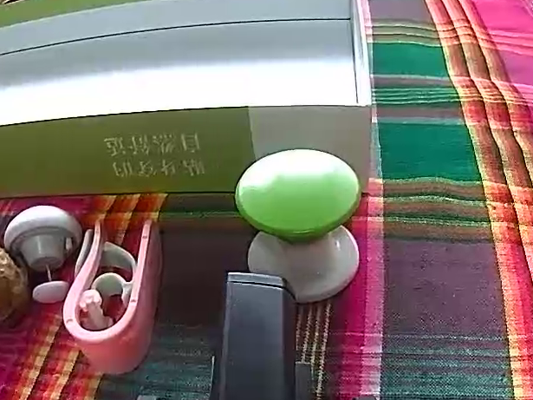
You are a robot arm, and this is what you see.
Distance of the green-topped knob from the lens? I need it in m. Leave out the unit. 0.139
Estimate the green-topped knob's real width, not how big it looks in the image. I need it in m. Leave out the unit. 0.033
